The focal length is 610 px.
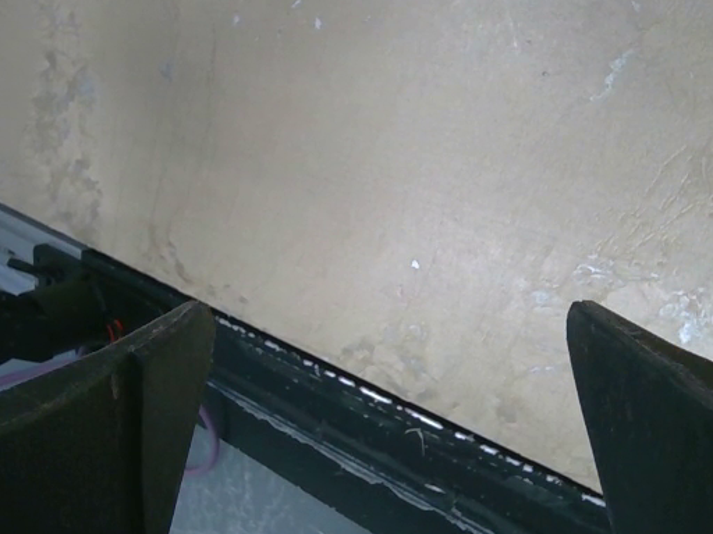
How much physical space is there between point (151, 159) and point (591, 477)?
40.5 centimetres

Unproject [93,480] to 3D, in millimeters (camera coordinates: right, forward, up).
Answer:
(-40, 94, -32)

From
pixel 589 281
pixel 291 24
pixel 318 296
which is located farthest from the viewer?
pixel 318 296

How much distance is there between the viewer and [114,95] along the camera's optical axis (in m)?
0.515

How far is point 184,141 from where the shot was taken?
47.9cm

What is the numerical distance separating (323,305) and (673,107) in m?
0.258

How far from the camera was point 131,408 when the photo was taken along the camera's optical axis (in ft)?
0.350

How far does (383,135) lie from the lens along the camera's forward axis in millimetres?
374

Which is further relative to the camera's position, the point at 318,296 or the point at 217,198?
the point at 217,198

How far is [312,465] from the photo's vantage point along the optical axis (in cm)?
47.2

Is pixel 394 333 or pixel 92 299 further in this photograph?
pixel 92 299

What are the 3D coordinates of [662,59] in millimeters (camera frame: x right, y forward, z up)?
(146, 275, 99)

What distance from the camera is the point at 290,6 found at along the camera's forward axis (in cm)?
39.1

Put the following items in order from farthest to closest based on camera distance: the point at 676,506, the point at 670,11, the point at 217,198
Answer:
the point at 217,198, the point at 670,11, the point at 676,506

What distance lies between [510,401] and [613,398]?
26.1 centimetres

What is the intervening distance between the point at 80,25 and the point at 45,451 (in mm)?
530

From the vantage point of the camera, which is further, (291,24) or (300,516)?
(300,516)

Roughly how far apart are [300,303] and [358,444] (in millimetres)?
111

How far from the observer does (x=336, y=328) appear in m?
0.435

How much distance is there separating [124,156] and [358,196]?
24.3 cm

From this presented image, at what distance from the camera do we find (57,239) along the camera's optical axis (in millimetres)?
614

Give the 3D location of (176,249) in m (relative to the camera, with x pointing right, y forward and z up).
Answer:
(-0.151, 0.517, 0.015)

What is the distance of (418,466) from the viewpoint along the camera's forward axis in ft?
1.363
